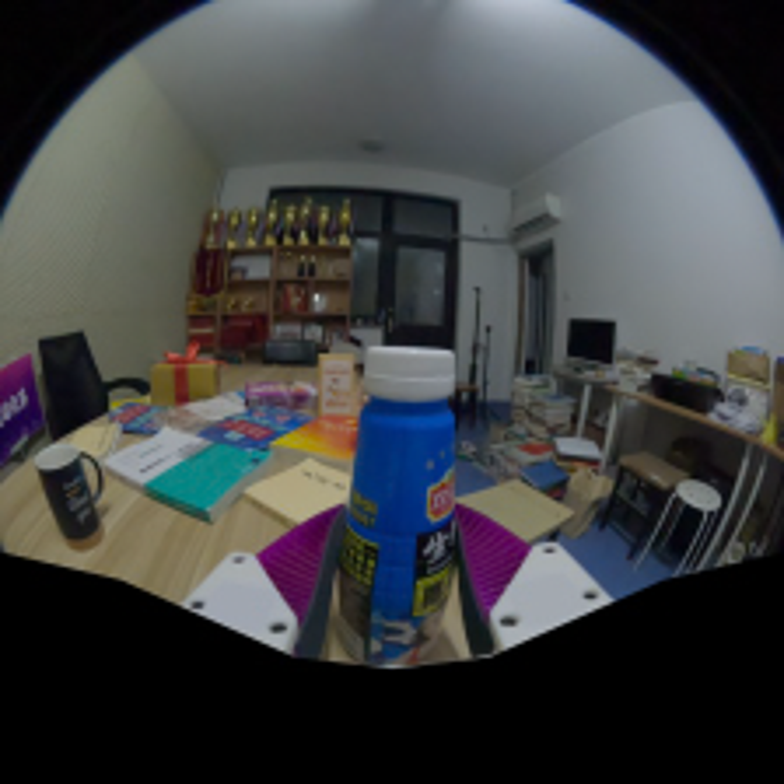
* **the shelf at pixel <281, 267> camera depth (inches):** 115.8
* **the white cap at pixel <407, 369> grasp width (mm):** 19
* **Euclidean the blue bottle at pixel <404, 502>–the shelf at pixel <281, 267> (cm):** 336.7
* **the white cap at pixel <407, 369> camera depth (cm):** 11.0
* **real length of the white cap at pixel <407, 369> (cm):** 3.3
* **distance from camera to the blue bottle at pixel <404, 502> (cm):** 10.6
